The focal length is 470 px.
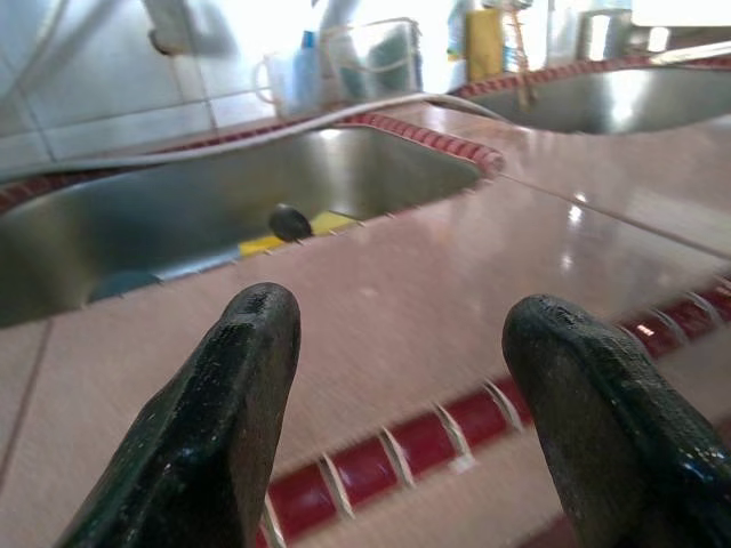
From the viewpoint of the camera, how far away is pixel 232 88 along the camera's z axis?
1.941ft

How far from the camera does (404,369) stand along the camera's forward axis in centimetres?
16.7

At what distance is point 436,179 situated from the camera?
450 mm

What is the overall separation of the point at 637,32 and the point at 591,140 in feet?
1.74

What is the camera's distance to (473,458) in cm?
14.0

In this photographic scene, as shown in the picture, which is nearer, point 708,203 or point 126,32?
point 708,203

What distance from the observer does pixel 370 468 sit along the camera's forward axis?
0.447ft

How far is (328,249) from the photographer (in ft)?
0.84

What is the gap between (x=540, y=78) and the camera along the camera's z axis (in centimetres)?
69.8

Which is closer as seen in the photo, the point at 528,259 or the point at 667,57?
the point at 528,259

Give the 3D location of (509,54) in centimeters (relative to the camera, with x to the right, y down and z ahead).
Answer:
(21.4, -33.3, 70.1)

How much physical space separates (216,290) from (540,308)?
0.18 metres

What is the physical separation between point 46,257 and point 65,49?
0.23 m

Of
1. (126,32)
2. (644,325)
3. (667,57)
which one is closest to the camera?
(644,325)

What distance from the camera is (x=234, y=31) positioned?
0.57 metres

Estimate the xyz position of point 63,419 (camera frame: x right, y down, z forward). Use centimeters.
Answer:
(-11.2, 5.4, 16.6)

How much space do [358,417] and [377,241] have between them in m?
0.12

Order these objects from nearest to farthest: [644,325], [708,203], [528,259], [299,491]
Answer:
[299,491], [644,325], [528,259], [708,203]

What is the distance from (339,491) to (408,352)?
58 mm

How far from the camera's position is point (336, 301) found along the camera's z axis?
209 millimetres

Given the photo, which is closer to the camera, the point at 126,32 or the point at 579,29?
the point at 126,32

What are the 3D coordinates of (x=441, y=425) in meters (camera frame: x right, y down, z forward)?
(0.023, 0.049, 0.145)

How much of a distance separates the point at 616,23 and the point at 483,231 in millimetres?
673
